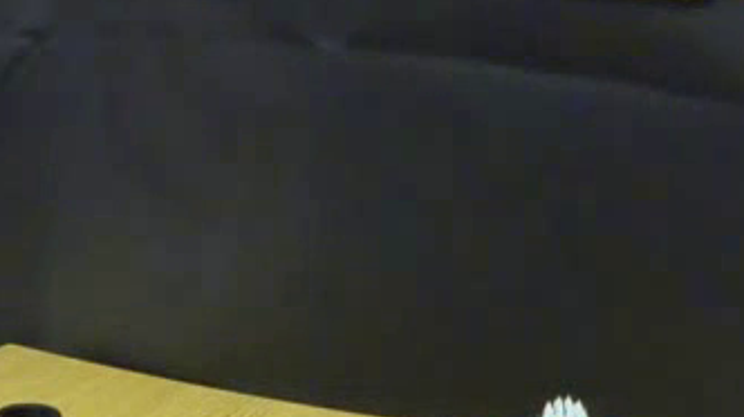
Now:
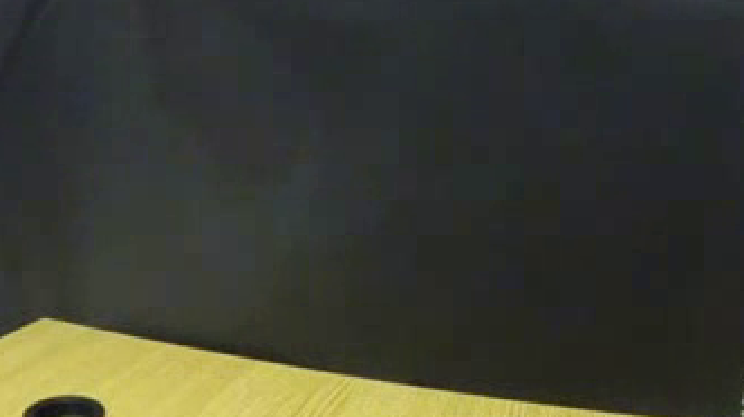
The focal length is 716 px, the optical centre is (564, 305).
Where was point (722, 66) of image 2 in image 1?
[566, 135]
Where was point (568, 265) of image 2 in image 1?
[441, 302]
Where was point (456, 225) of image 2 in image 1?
[350, 268]
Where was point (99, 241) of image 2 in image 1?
[60, 276]
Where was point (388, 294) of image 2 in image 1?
[296, 326]
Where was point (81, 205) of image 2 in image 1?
[46, 245]
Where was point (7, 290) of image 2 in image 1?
out of view
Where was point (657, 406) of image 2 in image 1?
out of view
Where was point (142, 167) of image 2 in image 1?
[98, 214]
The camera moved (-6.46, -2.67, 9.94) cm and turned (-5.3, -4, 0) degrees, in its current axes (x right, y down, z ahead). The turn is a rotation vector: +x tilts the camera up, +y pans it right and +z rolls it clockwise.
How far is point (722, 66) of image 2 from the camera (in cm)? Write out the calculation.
Match in image 1: (566, 135)
Lens distortion: too large to triangulate
Depth by eye ≈ 43.2 cm
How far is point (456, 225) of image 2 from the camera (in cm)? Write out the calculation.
Match in image 1: (350, 268)
Lens distortion: too large to triangulate
Depth by eye ≈ 49.6 cm
